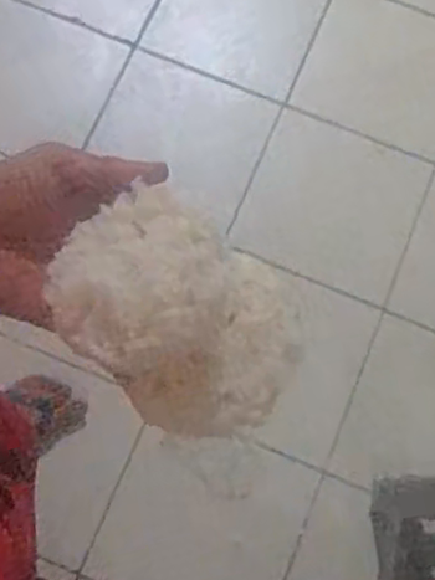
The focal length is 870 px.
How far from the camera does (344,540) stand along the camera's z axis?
141.1 centimetres

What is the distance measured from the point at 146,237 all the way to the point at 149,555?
1.091 m

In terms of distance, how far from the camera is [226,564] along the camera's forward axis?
4.677 ft

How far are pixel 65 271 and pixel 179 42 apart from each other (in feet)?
4.145

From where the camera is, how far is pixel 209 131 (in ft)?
5.441

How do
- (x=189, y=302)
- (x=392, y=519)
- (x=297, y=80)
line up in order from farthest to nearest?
(x=297, y=80)
(x=392, y=519)
(x=189, y=302)

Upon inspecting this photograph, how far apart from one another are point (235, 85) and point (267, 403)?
1.231 m

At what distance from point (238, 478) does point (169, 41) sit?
0.805 metres

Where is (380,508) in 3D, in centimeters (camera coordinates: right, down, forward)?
(26.3, 35.4, 141.4)

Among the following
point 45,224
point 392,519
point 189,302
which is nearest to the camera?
point 189,302

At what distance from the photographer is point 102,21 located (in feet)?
5.382

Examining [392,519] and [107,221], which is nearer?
[107,221]

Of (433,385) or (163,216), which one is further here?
(433,385)

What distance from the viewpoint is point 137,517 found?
4.732 feet

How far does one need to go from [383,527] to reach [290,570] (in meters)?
0.166

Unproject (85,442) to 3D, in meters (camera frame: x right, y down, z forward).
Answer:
(-0.223, 0.258, 1.455)

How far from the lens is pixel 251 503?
144.4 centimetres

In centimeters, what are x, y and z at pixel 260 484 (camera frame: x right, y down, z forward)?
(7.1, 32.7, 145.8)

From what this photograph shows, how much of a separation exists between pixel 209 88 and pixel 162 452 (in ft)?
2.220

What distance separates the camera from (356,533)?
4.638ft

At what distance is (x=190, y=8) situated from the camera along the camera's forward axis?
1609 millimetres

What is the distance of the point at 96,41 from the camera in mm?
1658
